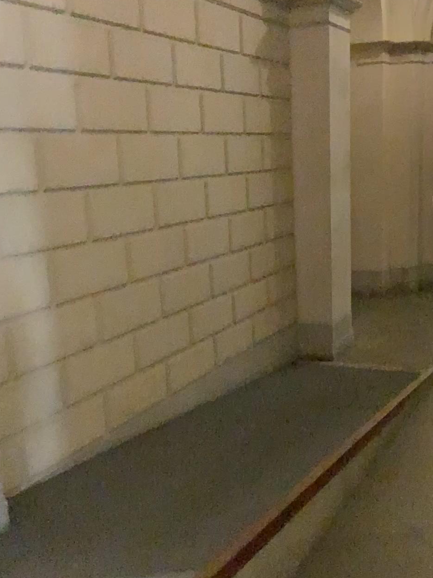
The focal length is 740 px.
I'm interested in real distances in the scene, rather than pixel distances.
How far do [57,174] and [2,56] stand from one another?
1.99 feet

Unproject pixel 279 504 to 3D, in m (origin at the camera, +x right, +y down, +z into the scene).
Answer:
(0.27, 0.93, 3.15)

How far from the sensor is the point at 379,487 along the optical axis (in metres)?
4.10

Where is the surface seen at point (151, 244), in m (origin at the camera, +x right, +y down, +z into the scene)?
(-0.39, -0.27, 4.49)

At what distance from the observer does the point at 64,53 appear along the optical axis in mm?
3750

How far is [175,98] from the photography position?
15.5 feet

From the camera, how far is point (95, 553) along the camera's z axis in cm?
286

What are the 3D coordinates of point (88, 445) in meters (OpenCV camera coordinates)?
(-0.70, 0.85, 4.02)

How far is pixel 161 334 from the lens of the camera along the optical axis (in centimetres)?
464

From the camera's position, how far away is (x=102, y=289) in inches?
160

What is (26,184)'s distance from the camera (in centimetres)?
353

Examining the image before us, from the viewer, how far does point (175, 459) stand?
395cm

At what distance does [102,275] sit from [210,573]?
195cm

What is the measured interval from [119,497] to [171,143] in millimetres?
2264

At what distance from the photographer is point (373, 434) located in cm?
441
